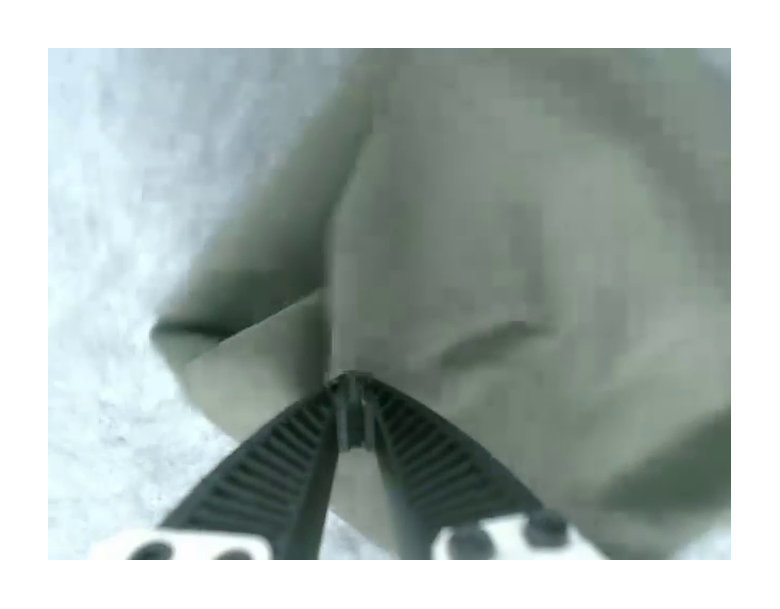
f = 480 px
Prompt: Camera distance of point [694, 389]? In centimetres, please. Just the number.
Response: 13.8

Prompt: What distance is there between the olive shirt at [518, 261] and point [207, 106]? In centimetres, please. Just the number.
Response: 10.0

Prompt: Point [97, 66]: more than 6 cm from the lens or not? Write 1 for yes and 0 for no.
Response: 1

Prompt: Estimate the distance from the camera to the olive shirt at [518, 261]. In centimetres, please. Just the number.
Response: 13.5

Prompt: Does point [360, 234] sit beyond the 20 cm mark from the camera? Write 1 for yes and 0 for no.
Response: 0

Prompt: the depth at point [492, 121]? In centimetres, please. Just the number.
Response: 12.6

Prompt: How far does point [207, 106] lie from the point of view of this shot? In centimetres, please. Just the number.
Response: 14.0

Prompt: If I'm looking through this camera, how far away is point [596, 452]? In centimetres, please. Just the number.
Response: 14.5

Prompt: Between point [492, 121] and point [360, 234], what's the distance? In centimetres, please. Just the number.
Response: 4.6

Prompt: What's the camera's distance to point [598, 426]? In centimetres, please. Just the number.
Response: 14.4

